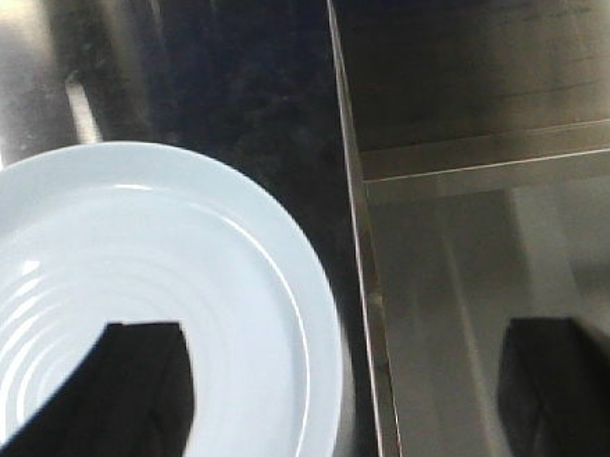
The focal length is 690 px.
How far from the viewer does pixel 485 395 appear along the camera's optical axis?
1.016 meters

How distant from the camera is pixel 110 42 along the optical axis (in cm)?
32.8

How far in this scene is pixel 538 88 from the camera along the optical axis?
0.770 meters

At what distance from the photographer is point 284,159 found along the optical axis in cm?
28.2

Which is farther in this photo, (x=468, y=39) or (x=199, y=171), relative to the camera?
(x=468, y=39)

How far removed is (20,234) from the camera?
0.904ft

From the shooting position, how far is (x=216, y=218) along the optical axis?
0.872 feet

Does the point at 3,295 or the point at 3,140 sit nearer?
the point at 3,295

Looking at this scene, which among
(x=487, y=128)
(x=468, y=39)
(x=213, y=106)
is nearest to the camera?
(x=213, y=106)

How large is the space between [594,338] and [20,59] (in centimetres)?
30.6

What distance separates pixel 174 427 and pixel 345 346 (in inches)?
5.54

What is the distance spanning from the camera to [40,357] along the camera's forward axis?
0.849ft

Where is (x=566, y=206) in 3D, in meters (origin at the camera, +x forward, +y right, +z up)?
(1.128, 0.429, 0.037)

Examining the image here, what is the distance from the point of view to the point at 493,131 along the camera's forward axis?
750 mm

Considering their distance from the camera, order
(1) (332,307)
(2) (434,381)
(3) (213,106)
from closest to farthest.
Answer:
(1) (332,307)
(3) (213,106)
(2) (434,381)

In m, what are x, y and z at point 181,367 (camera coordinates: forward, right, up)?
(0.110, -0.019, -0.021)

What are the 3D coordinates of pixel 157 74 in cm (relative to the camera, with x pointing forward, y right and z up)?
(31.4, -6.7, 7.0)

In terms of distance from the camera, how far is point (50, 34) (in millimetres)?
336

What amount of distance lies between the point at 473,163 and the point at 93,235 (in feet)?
1.698

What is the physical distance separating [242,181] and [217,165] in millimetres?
12

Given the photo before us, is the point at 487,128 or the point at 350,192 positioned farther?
the point at 487,128

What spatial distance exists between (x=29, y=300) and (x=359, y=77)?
0.615m

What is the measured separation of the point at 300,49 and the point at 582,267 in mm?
894
